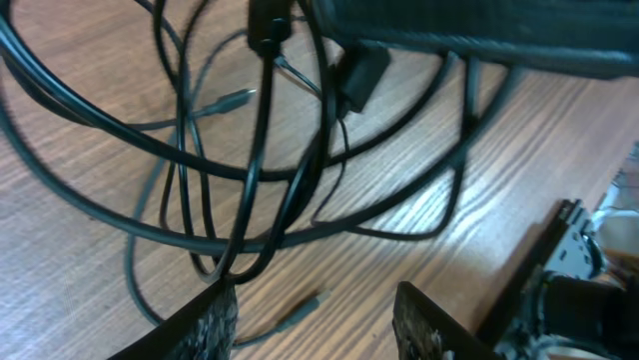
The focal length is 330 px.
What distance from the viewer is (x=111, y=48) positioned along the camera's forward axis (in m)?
0.210

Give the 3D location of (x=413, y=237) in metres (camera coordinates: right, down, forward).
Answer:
(0.089, 0.054, 0.309)

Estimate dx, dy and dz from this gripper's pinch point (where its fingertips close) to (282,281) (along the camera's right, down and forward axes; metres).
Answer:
(-0.028, 0.044, 0.155)

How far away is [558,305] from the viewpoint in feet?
1.044

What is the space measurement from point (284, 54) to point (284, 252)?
0.515ft

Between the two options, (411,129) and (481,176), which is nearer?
(411,129)

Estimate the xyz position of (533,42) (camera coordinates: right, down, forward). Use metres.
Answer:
(0.036, -0.023, 0.055)

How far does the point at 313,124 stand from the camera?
0.270m

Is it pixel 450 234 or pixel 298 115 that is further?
pixel 450 234

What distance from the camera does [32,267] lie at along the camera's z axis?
185mm

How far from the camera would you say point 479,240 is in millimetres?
349

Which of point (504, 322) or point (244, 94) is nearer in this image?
point (244, 94)

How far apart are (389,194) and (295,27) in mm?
167

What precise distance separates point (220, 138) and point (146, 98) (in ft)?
0.178

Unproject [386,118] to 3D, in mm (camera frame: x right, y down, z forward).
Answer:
(62, -58, 304)

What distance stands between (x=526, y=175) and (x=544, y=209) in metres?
0.054

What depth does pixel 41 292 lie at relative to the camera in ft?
0.611

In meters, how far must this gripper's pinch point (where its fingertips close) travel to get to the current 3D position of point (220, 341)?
0.029

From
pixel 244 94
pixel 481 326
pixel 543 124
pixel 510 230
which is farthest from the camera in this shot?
pixel 543 124

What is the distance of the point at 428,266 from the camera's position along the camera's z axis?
0.315m

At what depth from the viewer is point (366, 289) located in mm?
283

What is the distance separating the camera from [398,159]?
0.307 m

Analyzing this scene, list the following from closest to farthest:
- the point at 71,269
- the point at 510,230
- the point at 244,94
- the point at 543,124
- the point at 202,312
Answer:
the point at 202,312 < the point at 71,269 < the point at 244,94 < the point at 510,230 < the point at 543,124

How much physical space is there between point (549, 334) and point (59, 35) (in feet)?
1.603

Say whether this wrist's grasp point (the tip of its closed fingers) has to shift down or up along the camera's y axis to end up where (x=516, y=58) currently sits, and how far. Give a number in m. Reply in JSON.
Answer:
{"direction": "up", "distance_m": 0.055}

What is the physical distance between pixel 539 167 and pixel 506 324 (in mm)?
201

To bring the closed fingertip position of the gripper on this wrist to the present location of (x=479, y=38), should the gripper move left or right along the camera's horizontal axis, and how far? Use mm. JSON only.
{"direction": "right", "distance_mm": 29}
